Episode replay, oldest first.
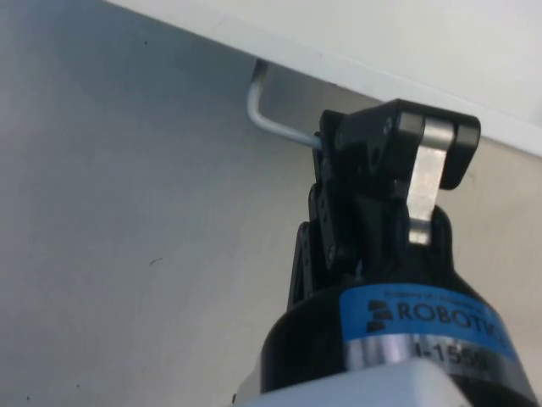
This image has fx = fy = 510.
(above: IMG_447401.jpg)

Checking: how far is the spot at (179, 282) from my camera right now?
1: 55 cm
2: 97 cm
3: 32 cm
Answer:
1: 55 cm
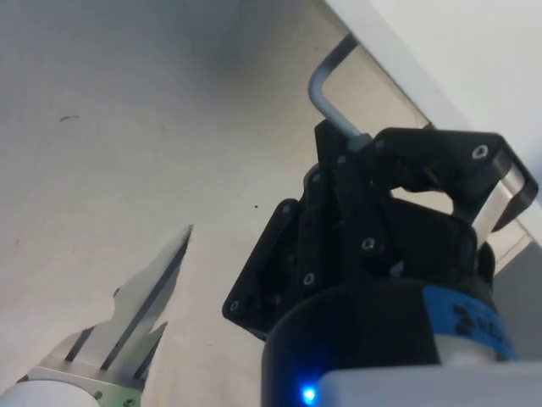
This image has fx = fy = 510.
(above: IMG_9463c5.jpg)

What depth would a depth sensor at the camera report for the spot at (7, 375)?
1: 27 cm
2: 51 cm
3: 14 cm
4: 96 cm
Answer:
2: 51 cm
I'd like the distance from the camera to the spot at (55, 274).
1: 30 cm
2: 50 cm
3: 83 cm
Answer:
2: 50 cm
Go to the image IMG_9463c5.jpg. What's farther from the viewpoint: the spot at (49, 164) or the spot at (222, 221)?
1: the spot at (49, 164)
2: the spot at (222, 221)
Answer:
2: the spot at (222, 221)
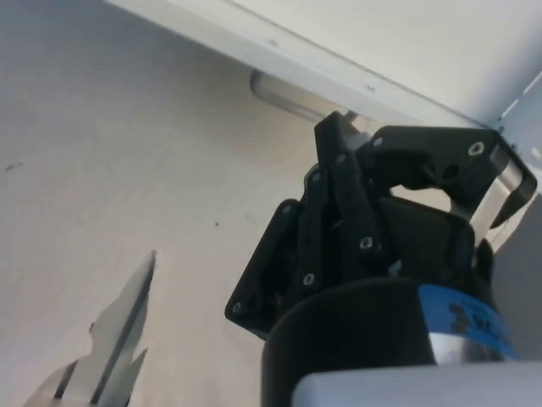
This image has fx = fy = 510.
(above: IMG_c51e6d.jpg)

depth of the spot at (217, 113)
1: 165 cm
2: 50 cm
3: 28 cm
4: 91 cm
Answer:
2: 50 cm
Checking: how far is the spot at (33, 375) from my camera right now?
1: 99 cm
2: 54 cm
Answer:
2: 54 cm
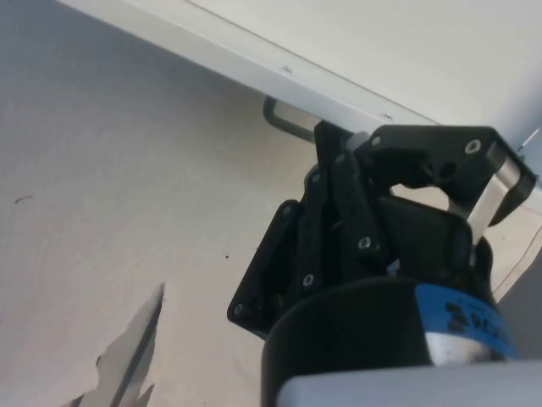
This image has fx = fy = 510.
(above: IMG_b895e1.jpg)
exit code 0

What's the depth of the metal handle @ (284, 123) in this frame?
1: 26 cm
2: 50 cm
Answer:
2: 50 cm
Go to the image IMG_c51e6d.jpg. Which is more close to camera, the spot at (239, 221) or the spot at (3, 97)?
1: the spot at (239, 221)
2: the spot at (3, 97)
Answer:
2: the spot at (3, 97)
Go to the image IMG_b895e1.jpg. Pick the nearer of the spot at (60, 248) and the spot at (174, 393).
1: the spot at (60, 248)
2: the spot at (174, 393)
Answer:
1: the spot at (60, 248)
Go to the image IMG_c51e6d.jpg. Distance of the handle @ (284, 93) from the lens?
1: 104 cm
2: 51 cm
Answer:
2: 51 cm
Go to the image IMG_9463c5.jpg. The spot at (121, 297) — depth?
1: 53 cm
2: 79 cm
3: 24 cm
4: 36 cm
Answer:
1: 53 cm
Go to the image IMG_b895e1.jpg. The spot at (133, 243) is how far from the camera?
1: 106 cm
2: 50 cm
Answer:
2: 50 cm
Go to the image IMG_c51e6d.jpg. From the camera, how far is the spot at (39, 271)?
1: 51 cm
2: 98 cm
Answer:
1: 51 cm
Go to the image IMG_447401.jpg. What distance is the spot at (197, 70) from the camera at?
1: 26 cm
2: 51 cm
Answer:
2: 51 cm
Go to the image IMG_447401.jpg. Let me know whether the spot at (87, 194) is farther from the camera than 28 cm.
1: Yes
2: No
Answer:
1: Yes
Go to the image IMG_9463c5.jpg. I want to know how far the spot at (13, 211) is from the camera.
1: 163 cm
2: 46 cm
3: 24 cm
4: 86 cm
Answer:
2: 46 cm
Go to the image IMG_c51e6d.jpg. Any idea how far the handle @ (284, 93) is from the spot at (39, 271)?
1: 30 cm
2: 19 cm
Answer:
1: 30 cm
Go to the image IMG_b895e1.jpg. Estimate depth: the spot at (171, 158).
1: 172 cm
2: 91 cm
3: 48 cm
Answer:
3: 48 cm
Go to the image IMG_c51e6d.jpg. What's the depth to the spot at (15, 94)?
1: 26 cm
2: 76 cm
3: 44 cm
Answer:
3: 44 cm
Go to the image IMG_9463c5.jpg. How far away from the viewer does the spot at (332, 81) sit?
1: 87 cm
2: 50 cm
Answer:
2: 50 cm
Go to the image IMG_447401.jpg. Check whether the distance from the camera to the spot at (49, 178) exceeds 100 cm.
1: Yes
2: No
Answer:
2: No
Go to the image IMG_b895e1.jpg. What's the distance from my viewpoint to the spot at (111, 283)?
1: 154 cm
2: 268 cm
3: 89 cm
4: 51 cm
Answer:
4: 51 cm
